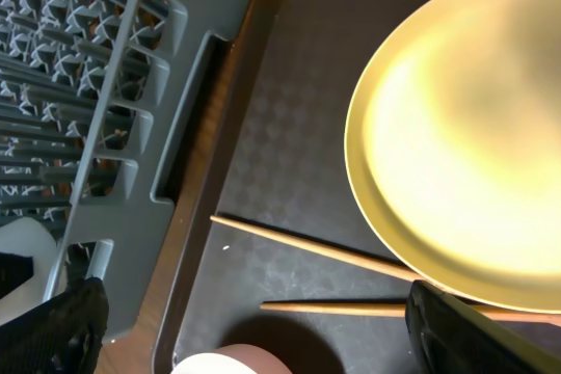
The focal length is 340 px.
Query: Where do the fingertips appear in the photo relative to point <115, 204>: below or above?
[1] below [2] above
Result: [1]
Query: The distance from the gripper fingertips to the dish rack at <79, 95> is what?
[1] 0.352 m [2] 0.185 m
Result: [1]
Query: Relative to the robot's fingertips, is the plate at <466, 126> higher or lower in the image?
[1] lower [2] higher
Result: [2]
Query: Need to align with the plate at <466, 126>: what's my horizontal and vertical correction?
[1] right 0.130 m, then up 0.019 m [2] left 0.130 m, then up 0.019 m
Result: [1]
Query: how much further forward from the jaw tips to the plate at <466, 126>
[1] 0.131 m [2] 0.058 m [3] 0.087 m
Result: [1]
